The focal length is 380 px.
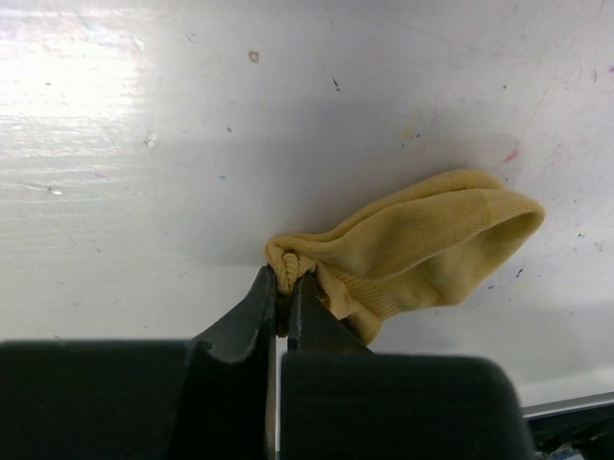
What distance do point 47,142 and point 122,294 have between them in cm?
6.8

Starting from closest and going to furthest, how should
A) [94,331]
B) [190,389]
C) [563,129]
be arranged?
[190,389] < [563,129] < [94,331]

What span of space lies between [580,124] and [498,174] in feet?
0.111

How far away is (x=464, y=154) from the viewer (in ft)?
0.459

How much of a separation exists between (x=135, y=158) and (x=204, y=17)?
47mm

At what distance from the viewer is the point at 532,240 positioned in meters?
0.181

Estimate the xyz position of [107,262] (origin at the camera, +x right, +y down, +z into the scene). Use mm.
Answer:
(-74, 11, 140)

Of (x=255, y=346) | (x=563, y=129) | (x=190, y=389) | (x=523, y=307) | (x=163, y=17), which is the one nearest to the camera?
(x=190, y=389)

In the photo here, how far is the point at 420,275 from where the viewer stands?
0.520 feet

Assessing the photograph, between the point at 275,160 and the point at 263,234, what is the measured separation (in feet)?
0.106

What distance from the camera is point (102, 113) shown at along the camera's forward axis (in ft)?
0.348

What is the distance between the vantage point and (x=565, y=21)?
0.115 metres

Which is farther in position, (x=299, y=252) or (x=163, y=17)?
(x=299, y=252)

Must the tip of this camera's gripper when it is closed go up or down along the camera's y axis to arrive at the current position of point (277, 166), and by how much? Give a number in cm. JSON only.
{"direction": "up", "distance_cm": 4.0}

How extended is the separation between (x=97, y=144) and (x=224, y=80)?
4.3 cm

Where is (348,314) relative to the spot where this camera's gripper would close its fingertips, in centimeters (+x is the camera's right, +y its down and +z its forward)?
(2.5, 1.8, 1.3)

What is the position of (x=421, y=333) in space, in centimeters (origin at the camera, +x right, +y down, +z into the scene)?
(6.7, 5.8, 21.6)

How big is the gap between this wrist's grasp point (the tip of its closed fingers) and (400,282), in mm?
48

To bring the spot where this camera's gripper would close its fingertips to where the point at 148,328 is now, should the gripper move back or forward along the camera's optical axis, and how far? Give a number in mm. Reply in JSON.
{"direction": "forward", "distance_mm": 19}

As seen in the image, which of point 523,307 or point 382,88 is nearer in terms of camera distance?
point 382,88

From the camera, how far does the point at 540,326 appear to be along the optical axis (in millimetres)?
240

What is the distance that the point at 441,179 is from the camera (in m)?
0.136

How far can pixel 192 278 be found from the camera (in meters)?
0.154

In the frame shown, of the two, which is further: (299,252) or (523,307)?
(523,307)

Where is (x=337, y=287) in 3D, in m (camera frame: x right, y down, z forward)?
(0.013, 0.022, 0.153)

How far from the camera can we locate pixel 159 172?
0.397 feet
